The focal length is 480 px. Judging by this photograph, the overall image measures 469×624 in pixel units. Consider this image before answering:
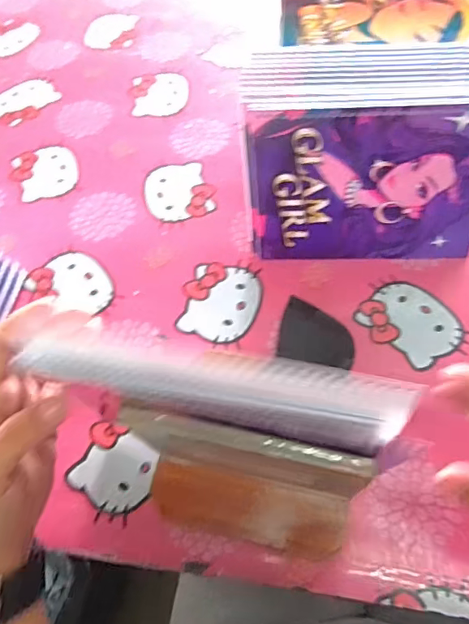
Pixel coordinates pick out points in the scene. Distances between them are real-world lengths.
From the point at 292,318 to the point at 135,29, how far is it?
0.50 meters

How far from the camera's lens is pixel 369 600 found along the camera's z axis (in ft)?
1.09

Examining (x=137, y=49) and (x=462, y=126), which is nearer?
(x=462, y=126)

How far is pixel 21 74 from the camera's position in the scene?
2.060ft

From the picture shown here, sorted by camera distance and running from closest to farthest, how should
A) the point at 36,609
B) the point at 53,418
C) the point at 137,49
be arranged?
the point at 53,418, the point at 36,609, the point at 137,49

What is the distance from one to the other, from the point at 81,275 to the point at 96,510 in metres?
0.21

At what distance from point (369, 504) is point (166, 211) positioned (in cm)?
33.4

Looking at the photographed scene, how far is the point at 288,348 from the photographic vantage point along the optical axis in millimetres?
395

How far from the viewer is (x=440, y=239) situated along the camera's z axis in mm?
425

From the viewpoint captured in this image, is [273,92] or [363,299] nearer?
[273,92]

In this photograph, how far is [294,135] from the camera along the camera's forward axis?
1.214ft

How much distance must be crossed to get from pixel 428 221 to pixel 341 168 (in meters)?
0.10

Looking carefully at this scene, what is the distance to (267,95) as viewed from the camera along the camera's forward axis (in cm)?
36.4

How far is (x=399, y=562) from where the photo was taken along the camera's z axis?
0.34 meters

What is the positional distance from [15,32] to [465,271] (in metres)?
0.67

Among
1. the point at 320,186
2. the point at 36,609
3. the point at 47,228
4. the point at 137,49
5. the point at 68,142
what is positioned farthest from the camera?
the point at 137,49

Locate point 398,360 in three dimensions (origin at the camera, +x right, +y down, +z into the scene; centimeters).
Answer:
(14.1, 3.9, 39.7)

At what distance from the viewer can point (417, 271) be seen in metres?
0.43

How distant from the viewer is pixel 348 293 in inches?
17.09

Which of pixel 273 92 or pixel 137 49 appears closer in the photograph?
pixel 273 92

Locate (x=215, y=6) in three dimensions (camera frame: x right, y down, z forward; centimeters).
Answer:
(-2.4, -43.3, 65.4)

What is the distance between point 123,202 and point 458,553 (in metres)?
0.44

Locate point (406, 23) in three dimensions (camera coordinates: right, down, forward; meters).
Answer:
(0.162, -0.270, 0.421)
